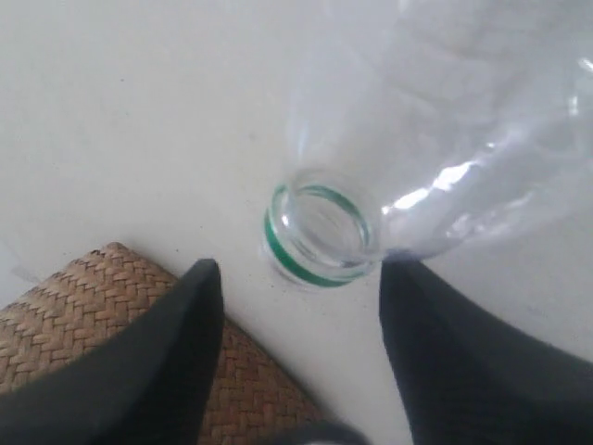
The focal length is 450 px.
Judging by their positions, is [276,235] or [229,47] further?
[276,235]

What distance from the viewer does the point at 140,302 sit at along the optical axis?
21.9 centimetres

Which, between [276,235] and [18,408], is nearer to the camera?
[18,408]

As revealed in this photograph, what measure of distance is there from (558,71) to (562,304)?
6.7 cm

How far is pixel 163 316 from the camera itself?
0.095 m

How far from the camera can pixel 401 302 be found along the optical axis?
11.6 cm

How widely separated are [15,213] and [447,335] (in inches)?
13.68

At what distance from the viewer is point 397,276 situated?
0.119 m

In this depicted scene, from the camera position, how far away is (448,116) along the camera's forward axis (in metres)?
0.124

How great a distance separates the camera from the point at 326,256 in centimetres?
17.5

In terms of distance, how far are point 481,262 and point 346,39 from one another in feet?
0.257

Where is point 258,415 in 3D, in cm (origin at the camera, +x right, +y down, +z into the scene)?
(-1.6, 9.4, 20.2)

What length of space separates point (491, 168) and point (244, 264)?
122 millimetres

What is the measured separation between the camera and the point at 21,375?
0.184m

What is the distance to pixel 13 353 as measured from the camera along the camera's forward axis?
0.634ft

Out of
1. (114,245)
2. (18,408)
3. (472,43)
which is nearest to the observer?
(18,408)

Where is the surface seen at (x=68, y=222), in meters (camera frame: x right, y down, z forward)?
(-0.146, 0.013, 0.297)

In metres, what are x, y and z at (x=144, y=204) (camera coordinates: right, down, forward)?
(-0.077, 0.001, 0.235)

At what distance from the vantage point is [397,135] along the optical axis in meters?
0.136

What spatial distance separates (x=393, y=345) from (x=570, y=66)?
0.262 ft

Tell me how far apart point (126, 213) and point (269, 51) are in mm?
144

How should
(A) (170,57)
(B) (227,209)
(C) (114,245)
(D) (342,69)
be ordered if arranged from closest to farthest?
(D) (342,69) → (A) (170,57) → (B) (227,209) → (C) (114,245)
